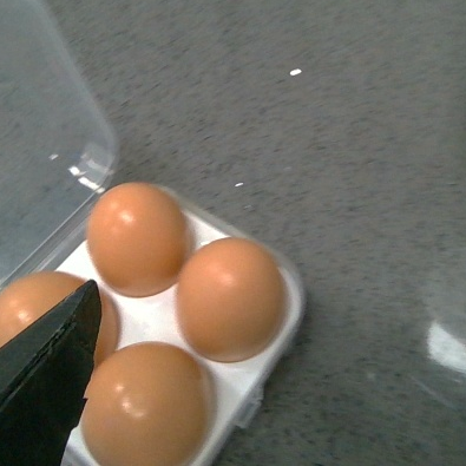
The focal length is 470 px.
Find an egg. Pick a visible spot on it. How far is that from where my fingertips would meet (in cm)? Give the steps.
Where the fingertips would meet: at (283, 294), depth ≈ 10.0 cm
Egg: at (136, 236), depth ≈ 17.4 cm
Ahead = object depth - fingertip depth = 17.4 - 10.0 = 7.4 cm
Right of the fingertips ≈ -4.9 cm
Down from the fingertips ≈ -0.5 cm
Total distance = sqrt(ahead^2 + right^2 + down^2) = sqrt(7.4^2 + (-4.9)^2 + (-0.5)^2) = 8.9 cm
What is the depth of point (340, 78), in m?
0.297
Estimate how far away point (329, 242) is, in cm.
22.8
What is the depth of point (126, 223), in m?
0.175
